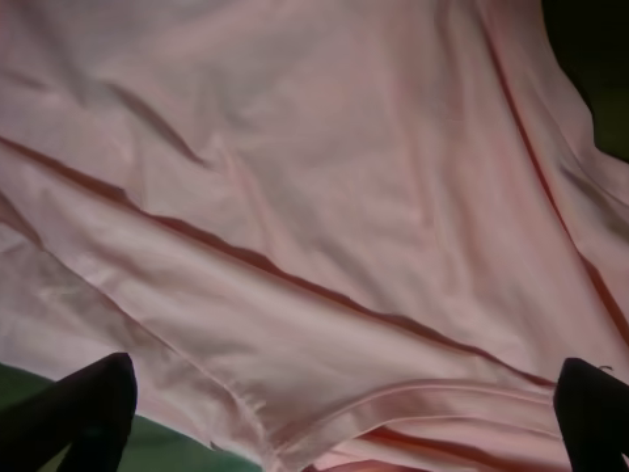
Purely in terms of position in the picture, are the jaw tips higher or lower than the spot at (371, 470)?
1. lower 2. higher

2. higher

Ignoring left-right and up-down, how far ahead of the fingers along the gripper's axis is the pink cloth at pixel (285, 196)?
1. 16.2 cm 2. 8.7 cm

1. 16.2 cm

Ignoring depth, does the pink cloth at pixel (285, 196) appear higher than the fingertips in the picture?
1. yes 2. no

1. yes

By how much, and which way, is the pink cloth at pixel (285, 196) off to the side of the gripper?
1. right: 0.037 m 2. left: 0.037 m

2. left: 0.037 m

